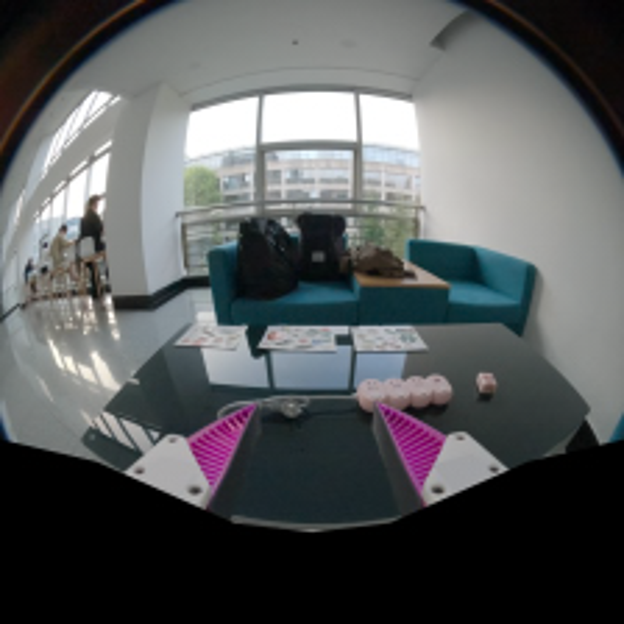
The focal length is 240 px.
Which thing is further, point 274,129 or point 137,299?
point 274,129

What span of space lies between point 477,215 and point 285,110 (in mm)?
2775

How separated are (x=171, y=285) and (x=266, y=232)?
233.2 centimetres

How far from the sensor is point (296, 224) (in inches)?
59.30

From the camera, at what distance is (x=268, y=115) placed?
8.175 ft

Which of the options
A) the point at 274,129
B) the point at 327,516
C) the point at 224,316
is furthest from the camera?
the point at 274,129

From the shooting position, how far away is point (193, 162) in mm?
2734

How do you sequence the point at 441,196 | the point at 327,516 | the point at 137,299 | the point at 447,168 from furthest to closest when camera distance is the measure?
the point at 137,299
the point at 441,196
the point at 447,168
the point at 327,516

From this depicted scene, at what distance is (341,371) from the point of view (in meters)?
0.541

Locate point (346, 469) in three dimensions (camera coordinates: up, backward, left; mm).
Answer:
(-230, -298, -50)

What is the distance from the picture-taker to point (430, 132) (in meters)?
2.034

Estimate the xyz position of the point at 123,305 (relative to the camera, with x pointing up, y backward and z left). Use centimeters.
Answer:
(7.8, -239.1, 238.7)

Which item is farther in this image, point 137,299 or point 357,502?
point 137,299

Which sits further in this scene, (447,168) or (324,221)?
(447,168)

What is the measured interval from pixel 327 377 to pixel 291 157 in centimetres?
311.7

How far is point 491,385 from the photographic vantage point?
15.90 inches

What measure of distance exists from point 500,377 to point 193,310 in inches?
98.72

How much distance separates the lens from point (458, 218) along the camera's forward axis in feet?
6.202

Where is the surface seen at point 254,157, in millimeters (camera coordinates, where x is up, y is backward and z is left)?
(2058, -2726, 771)

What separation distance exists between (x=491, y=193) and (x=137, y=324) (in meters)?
3.355

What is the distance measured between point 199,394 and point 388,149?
337.7 centimetres

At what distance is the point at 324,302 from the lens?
108.5 centimetres

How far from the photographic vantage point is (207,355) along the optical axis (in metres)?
0.602
